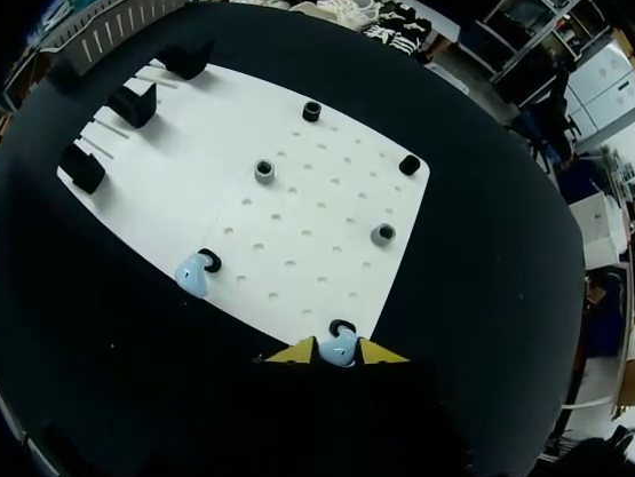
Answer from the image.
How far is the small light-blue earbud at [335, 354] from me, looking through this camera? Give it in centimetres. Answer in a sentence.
The camera depth at the small light-blue earbud at [335, 354] is 9.6 centimetres.
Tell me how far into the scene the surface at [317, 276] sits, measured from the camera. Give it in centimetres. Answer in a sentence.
The surface at [317, 276] lies at roughly 13.5 centimetres from the camera.
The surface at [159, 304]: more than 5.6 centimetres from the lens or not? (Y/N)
Y.
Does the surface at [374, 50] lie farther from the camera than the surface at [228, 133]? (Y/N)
Y.
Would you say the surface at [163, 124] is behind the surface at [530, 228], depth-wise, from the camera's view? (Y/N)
N.
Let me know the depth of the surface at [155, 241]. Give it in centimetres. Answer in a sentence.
In camera coordinates, the surface at [155, 241] has a depth of 12.3 centimetres.
